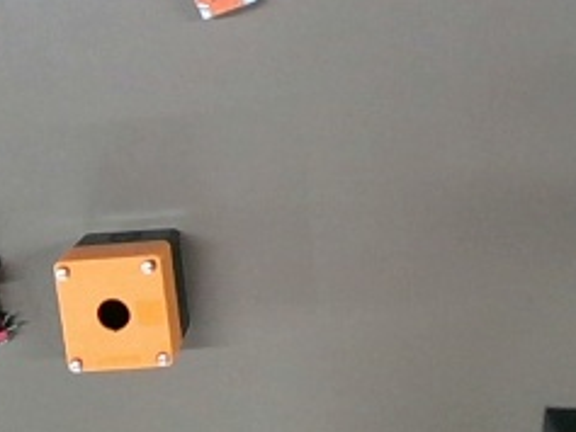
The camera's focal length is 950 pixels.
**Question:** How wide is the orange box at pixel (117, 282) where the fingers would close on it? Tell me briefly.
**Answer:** Somewhere near 0.082 metres.

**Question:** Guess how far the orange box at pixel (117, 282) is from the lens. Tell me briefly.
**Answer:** Around 0.613 metres.

